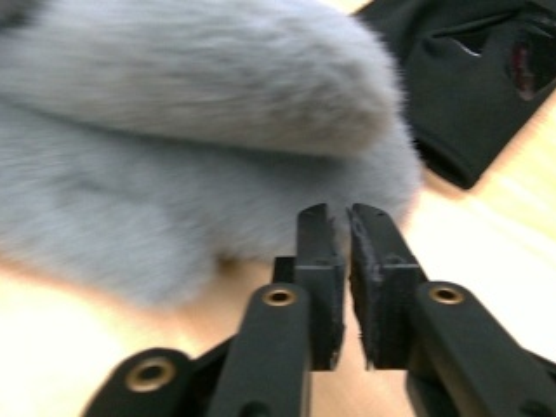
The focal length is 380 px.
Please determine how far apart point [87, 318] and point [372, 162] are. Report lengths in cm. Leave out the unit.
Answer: 10.6
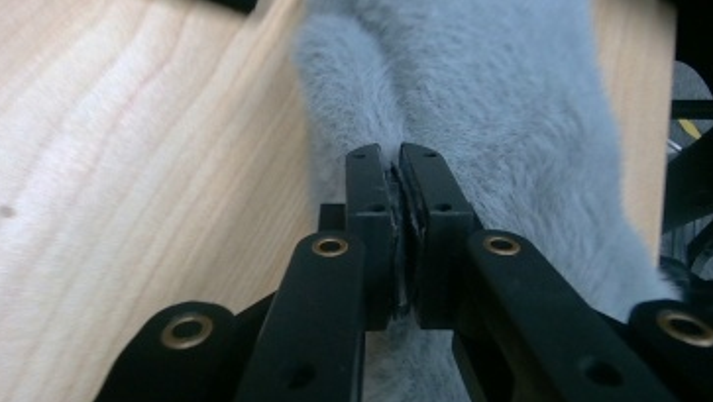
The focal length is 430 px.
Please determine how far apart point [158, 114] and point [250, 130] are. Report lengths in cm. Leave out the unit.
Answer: 3.1
